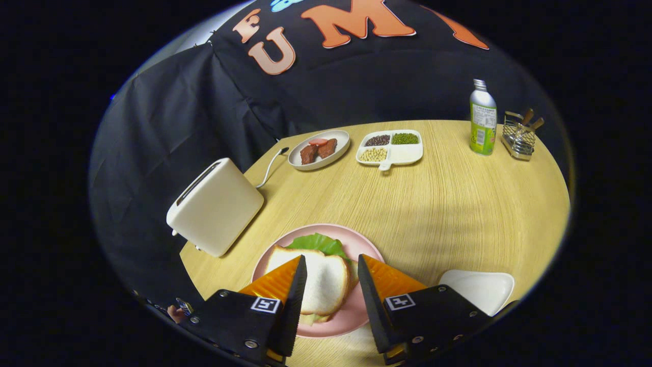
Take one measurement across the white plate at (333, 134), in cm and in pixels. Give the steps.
True size ≈ 21.4 cm
Opposite edges: (289, 163), (349, 137)
Size in pixels = √((349 − 289)² + (163 − 137)²) = 65 px
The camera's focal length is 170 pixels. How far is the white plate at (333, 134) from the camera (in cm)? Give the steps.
Depth = focal length × true size ÷ size in pixels = 170 × 21.4 ÷ 65 = 56.0 cm
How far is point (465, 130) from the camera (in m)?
0.330
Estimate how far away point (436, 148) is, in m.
0.331
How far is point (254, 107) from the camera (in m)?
0.946
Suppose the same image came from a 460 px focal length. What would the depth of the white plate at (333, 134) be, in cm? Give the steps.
Depth = focal length × true size ÷ size in pixels = 460 × 21.4 ÷ 65 = 151.4 cm
